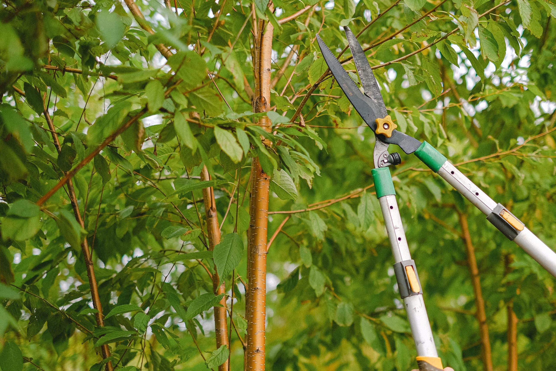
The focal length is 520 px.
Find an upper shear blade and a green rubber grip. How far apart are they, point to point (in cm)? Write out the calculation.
Upper shear blade: pixel (351, 88), depth ≈ 111.1 cm
Green rubber grip: pixel (430, 156), depth ≈ 111.6 cm
Difference across the image ≈ 22.3 cm
Depth difference = 111.6 − 111.1 = 0.5 cm
Total distance = √(difference across the image² + depth difference²) = √(22.3² + 0.5²) = 22.3 cm
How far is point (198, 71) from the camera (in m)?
0.784
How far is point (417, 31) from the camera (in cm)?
117.3
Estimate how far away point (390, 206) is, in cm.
105.5
